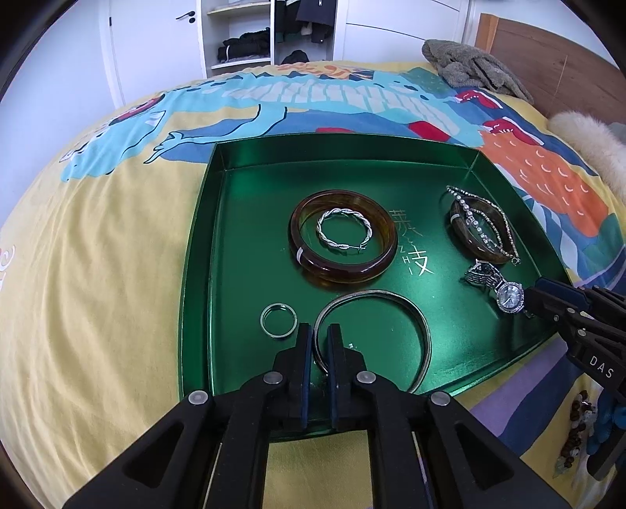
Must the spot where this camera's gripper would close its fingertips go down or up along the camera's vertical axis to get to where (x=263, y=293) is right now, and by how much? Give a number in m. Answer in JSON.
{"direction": "up", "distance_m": 0.019}

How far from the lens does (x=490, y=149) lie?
0.281 metres

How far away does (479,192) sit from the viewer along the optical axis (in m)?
0.222

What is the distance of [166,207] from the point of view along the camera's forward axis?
0.598 ft

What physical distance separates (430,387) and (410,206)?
0.146m

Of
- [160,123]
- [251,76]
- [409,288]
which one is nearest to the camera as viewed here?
[409,288]

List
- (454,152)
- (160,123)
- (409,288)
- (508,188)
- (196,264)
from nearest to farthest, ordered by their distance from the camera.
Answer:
(196,264), (409,288), (508,188), (454,152), (160,123)

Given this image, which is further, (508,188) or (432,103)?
(432,103)

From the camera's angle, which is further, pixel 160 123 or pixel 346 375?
pixel 160 123

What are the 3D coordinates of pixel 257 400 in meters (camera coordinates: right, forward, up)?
(-0.019, 0.065, -0.041)

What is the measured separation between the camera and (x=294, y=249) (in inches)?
5.89

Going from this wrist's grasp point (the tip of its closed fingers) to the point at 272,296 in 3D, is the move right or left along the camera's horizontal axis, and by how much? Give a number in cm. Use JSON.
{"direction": "left", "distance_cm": 2.7}

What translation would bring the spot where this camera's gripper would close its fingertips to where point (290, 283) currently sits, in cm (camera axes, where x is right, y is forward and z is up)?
(-1.7, 1.8, 2.5)

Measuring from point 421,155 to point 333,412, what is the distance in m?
0.255

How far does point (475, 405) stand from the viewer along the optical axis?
10.4 cm

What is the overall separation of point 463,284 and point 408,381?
8.5 centimetres

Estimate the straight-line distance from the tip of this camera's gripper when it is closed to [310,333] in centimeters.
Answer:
2.0

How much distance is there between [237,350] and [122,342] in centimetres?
8.6

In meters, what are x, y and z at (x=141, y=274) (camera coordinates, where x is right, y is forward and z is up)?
(-0.132, 0.145, -0.005)

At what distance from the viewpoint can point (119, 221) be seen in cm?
17.2

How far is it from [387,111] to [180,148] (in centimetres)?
30.1

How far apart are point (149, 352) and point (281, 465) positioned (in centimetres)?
10.1

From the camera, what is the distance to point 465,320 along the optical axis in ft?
0.453

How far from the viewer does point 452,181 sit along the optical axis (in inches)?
8.91

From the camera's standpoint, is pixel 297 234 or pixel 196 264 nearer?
pixel 196 264

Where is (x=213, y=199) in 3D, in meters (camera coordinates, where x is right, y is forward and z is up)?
(-0.080, 0.167, 0.051)

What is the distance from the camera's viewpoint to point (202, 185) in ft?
0.488
